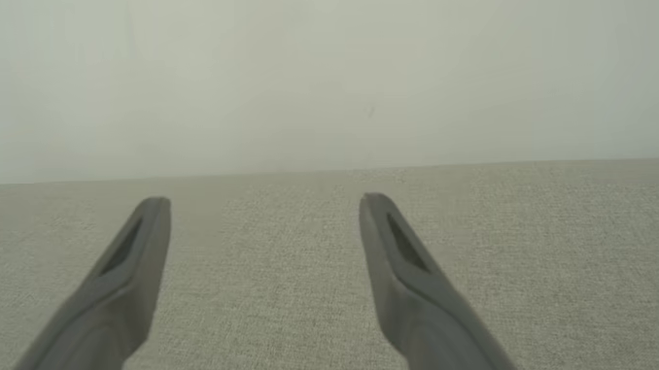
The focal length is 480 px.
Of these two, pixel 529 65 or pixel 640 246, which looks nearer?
pixel 640 246

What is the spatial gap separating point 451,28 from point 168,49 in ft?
1.040

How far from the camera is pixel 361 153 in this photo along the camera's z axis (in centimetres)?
56.4

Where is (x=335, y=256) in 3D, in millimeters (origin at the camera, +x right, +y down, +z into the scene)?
(4, 43, 280)

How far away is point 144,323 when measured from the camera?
0.084 metres

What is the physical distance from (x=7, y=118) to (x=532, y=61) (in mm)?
681

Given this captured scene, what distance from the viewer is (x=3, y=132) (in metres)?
0.654

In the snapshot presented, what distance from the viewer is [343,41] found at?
1.672 ft

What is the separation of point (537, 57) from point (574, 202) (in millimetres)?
228

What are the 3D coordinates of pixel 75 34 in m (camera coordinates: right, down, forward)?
(-0.314, -0.188, 0.562)

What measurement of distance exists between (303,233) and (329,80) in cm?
26.7

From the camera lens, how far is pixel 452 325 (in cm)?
7.6

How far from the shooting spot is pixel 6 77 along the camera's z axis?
610 millimetres

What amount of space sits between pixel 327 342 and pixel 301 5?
0.384 metres

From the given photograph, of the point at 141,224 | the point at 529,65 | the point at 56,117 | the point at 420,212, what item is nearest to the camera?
the point at 141,224

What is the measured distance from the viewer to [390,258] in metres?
0.090

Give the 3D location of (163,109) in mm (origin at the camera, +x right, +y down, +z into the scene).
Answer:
(-209, -97, 586)

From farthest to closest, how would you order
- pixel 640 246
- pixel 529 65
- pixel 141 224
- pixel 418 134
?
pixel 418 134, pixel 529 65, pixel 640 246, pixel 141 224

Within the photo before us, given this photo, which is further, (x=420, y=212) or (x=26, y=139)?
(x=26, y=139)

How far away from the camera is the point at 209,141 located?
59.5cm

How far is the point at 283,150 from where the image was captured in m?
0.582

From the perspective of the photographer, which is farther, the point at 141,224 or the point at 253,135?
the point at 253,135

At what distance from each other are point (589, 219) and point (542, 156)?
0.255 m
